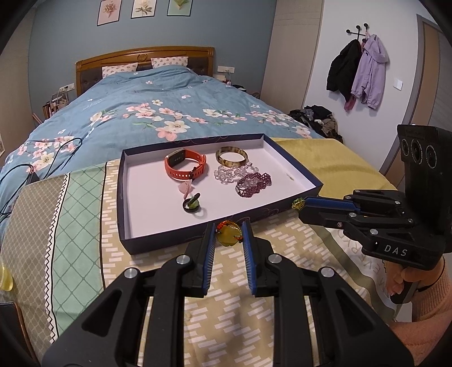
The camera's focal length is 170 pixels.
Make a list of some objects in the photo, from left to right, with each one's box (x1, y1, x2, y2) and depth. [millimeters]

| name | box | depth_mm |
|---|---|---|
| blue floral bedspread | [0, 65, 320, 213] | 594 |
| pink patterned pillow | [102, 63, 138, 79] | 1291 |
| shallow rectangular box | [117, 134, 322, 254] | 206 |
| pink patterned pillow | [151, 56, 188, 69] | 1500 |
| red smartwatch | [164, 148, 207, 180] | 287 |
| brown bangle | [216, 147, 248, 168] | 309 |
| dark red bead bracelet | [236, 172, 272, 198] | 278 |
| black jacket | [327, 39, 362, 102] | 1095 |

